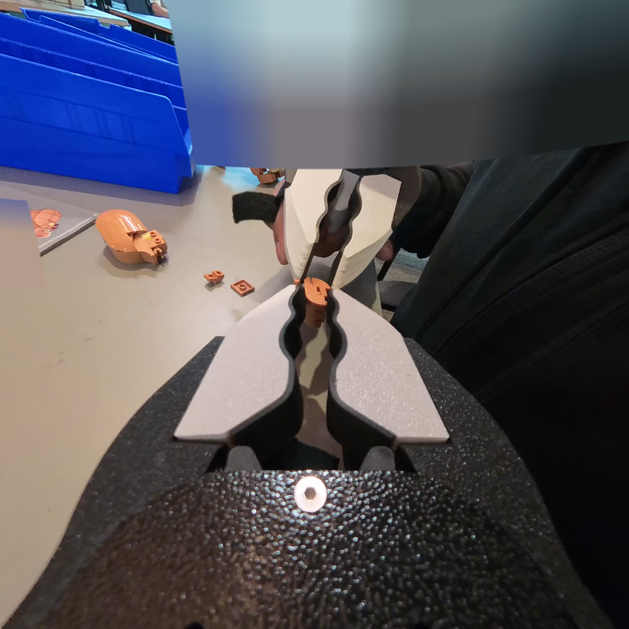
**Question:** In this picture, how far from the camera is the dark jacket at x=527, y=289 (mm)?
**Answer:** approximately 152 millimeters

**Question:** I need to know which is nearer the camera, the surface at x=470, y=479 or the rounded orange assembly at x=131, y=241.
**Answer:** the surface at x=470, y=479

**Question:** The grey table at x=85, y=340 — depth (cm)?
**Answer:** approximately 17.8 centimeters

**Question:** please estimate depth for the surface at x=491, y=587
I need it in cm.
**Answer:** approximately 3.9 centimeters

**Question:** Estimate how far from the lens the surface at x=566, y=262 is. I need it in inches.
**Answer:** approximately 5.4 inches

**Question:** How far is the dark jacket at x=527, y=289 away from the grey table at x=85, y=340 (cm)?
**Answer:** approximately 28.0 centimeters

